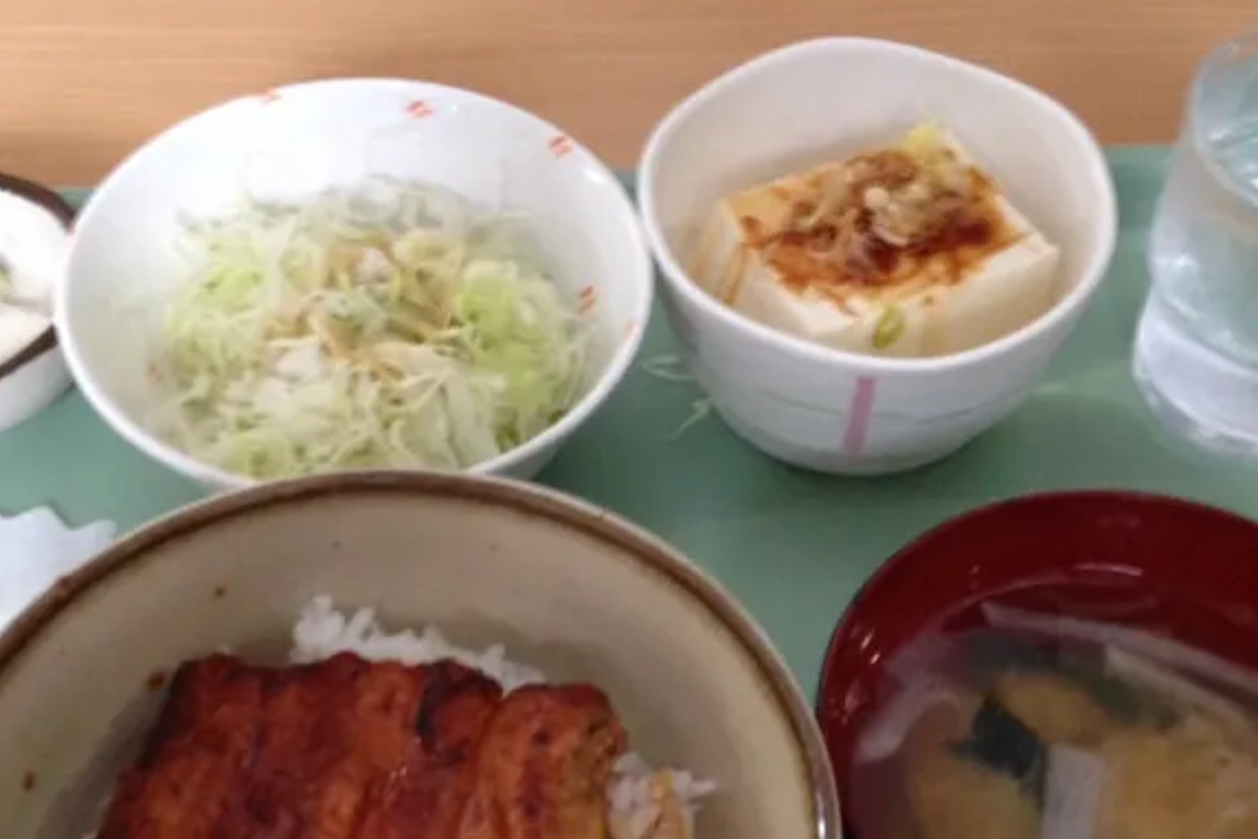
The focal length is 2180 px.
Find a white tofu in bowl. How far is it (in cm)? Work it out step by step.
Pixel: (903, 310)
Opposite edges: (653, 253), (1114, 244)
Size in pixels = √((1114 - 653)² + (253 - 244)²) = 461 px
Actual size ≈ 9.6 cm
Depth = focal length · actual size / size in pixels = 2180 · 9.6 / 461 = 45.4 cm
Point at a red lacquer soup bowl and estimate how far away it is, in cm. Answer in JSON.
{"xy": [1199, 677], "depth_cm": 41.5}
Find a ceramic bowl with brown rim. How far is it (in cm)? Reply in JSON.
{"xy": [251, 605], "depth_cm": 39.6}
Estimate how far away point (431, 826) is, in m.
0.368
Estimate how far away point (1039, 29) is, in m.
0.562
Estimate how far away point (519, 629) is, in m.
0.405
